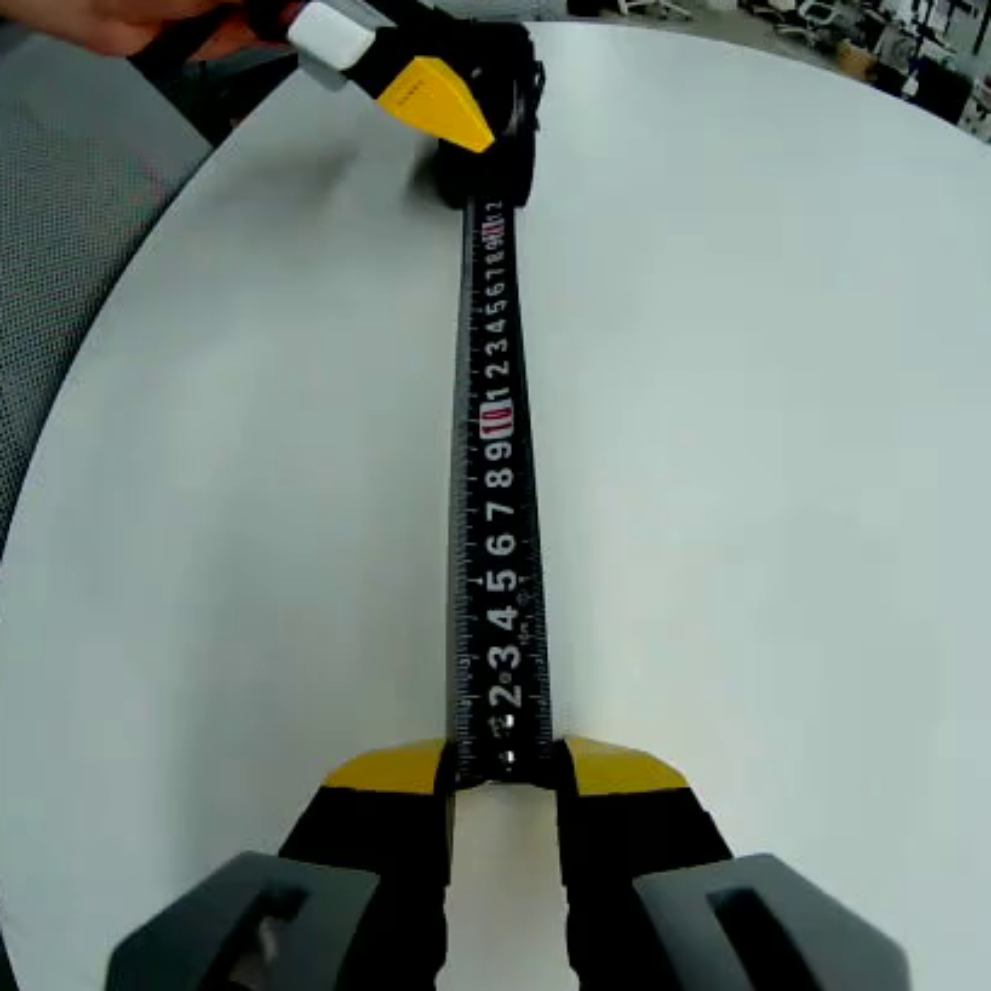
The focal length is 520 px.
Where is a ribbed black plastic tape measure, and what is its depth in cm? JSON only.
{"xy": [502, 711], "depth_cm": 11.4}
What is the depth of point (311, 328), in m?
0.192
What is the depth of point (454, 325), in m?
0.186
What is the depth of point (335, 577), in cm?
15.0
